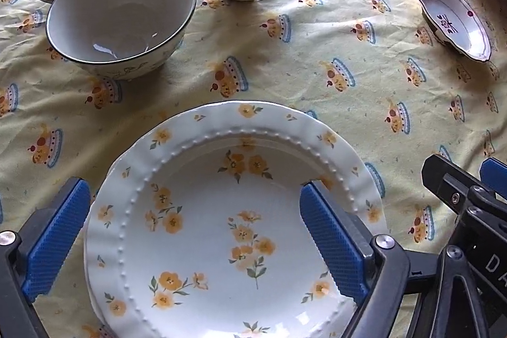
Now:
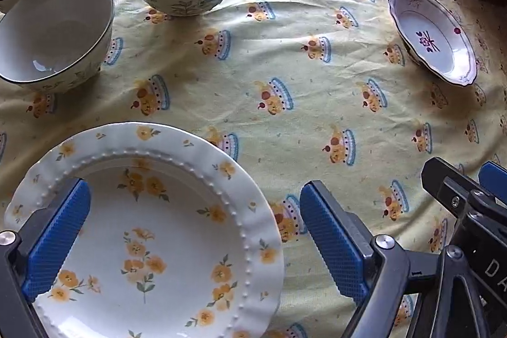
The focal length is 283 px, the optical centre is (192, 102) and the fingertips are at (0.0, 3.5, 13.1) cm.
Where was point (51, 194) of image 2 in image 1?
[147, 187]
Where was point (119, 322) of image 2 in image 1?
[232, 315]
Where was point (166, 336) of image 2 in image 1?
[284, 319]
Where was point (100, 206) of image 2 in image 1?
[199, 194]
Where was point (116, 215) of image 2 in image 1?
[218, 201]
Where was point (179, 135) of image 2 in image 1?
[281, 110]
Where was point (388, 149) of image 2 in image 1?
[432, 118]
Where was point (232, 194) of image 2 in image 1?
[337, 161]
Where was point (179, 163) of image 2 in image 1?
[286, 138]
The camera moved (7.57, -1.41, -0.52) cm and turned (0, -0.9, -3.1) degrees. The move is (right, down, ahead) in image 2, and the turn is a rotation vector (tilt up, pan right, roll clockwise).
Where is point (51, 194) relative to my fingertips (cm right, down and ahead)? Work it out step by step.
Match in image 1: (147, 187)
Lens distortion: too large to triangulate
Depth ≈ 18.4 cm
Right of the camera ≈ -10.6 cm
Down from the camera ≈ 6.8 cm
Offset = (right, down, depth) - fingertips = (-10.6, 6.8, 18.4) - (0.0, 3.5, 13.1) = (-10.6, 3.3, 5.3) cm
Between the fingers? no
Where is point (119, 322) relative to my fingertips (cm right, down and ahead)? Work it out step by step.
Match in image 1: (232, 315)
Lens distortion: too large to triangulate
Depth ≈ 15.3 cm
Right of the camera ≈ -5.3 cm
Down from the camera ≈ 15.8 cm
Offset = (right, down, depth) - fingertips = (-5.3, 15.8, 15.3) - (0.0, 3.5, 13.1) = (-5.3, 12.3, 2.2) cm
Between the fingers? no
